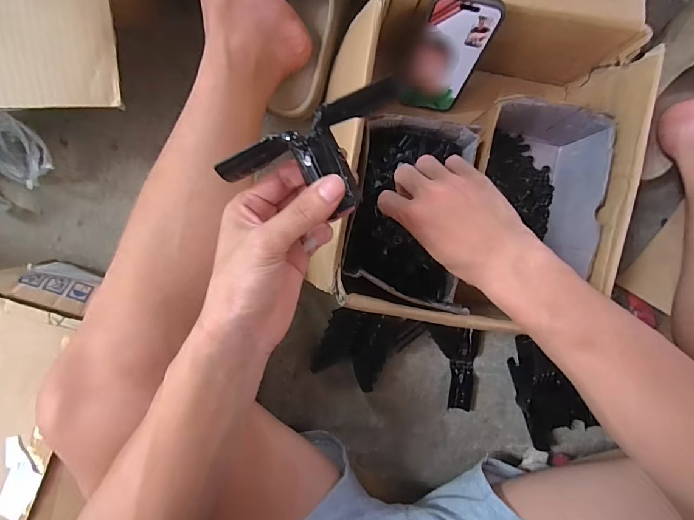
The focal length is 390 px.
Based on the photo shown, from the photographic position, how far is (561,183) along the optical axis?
1.704 ft

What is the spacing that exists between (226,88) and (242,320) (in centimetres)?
26.2

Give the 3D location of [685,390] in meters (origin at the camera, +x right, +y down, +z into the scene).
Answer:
(0.215, 0.083, 0.251)

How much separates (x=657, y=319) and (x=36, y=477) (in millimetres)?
752

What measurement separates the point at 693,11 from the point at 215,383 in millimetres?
719

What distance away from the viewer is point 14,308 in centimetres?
36.6

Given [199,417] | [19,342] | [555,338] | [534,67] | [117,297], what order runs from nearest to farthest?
[199,417], [555,338], [117,297], [19,342], [534,67]

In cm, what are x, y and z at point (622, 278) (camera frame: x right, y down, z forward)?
(40.7, 2.8, 58.4)

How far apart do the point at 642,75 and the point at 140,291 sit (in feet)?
1.79

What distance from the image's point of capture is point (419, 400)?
555mm

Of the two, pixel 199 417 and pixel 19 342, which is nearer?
pixel 199 417

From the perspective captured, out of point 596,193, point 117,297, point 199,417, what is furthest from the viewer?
point 596,193

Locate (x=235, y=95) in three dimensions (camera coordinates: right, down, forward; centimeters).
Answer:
(-11.4, -16.8, 40.3)

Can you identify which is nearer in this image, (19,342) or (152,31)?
(19,342)

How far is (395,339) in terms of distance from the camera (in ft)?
1.67

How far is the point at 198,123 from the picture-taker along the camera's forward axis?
0.39 meters

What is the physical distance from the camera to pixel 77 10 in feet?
1.19

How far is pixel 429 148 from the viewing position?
1.441ft

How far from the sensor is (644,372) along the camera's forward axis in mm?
260

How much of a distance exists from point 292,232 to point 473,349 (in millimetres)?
395

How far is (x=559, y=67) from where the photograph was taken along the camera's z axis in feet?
1.60

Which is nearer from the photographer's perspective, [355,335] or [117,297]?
[117,297]

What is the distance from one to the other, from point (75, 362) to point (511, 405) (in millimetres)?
530
